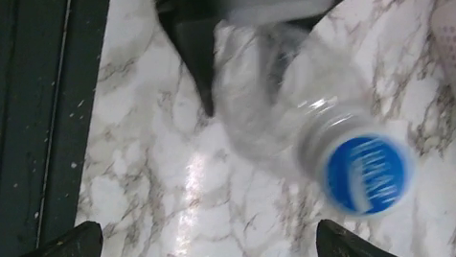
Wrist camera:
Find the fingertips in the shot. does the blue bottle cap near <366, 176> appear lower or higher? higher
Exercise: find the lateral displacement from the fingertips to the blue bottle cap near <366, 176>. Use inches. right: 1.9 inches
